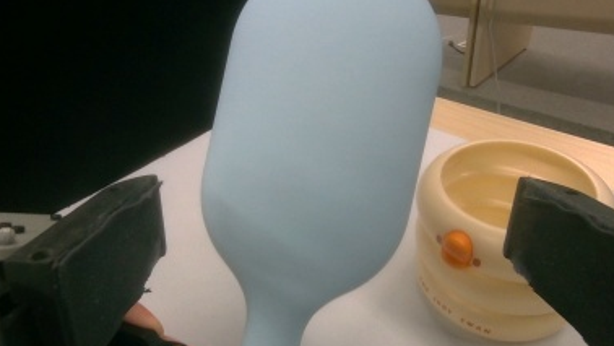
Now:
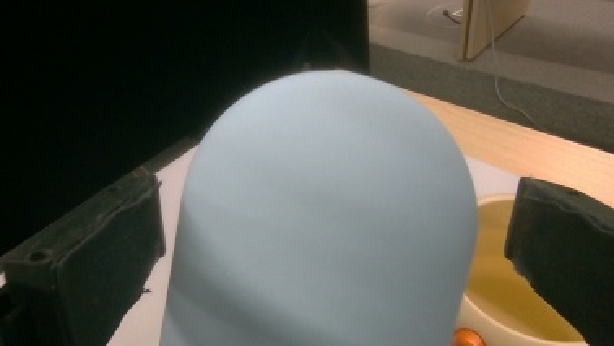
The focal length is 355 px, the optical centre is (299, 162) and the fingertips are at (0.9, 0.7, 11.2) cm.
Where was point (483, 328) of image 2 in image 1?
[469, 228]
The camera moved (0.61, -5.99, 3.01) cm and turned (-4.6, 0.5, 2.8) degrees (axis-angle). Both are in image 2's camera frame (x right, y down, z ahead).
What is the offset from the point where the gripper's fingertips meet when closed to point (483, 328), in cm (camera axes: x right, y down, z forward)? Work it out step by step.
Same point in image 1: (469, 228)
Lens distortion: small
With the camera's turn undone = (469, 228) rotated by (4.6, -0.5, -2.8) degrees = (466, 191)
Shift in y = 191 - 328 = -137 px
Pixels from centre = 191 - 162 = 29 px
Depth = (focal length · move down - pixels from centre · move ahead) / shift = (355 · (-5.99) - 29 · 3.01) / (-137) = (-2126.45 - 87.29) / (-137) = -2213.74 / (-137) = 16.2 cm
Right of the camera ≈ 8.5 cm
Down from the camera ≈ 7.7 cm
From the fingertips = (right, down, depth) - fingertips = (8.5, 7.7, 16.2) - (0.9, 0.7, 11.2) = (7.6, 7.0, 5.0) cm
Would closing now pinch that exact spot? no
